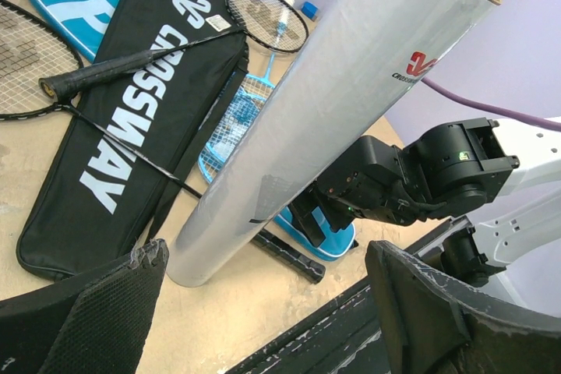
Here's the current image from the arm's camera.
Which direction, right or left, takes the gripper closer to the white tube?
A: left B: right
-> B: right
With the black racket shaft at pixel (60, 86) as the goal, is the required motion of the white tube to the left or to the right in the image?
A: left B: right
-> A: left
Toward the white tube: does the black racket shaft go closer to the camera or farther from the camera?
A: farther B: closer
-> B: closer
